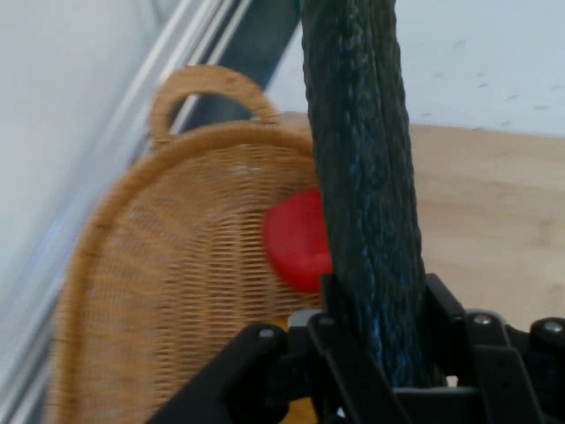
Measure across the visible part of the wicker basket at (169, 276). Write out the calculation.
Real size ≈ 17.9 cm
Edges: (92, 219), (271, 316)
Size in the image = √((271 - 92)² + (316 - 219)²) = 204 px
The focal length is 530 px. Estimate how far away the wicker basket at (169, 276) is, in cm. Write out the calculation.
Distance = focal length · real size / size in the image = 530 · 17.9 / 204 = 46.5 cm
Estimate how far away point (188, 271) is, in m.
0.472
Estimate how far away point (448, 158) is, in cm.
46.2
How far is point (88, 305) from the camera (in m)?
0.452
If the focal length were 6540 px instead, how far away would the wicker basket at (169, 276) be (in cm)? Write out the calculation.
Distance = focal length · real size / size in the image = 6540 · 17.9 / 204 = 573.9 cm
